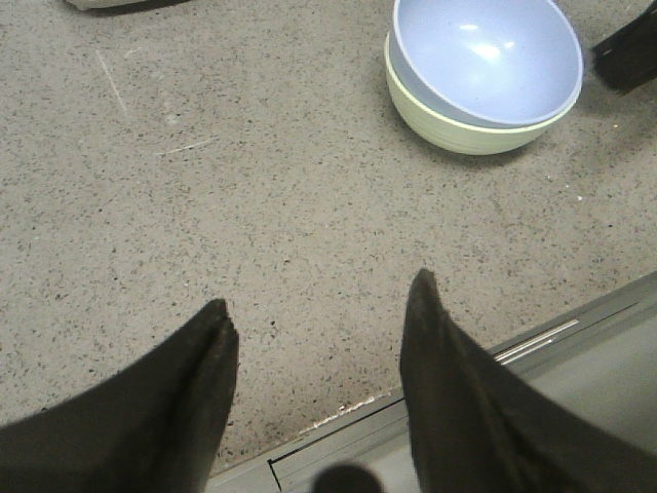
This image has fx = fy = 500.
Give me the in-plane correction for aiming the gripper at the blue bowl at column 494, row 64.
A) 13.3 centimeters left and 5.1 centimeters down
B) 13.3 centimeters left and 5.1 centimeters up
C) 13.3 centimeters right and 5.1 centimeters down
D) 13.3 centimeters right and 5.1 centimeters up
D
What's the approach-axis offset to the blue bowl from the fingertips?
A) 44.2 centimeters
B) 31.5 centimeters
B
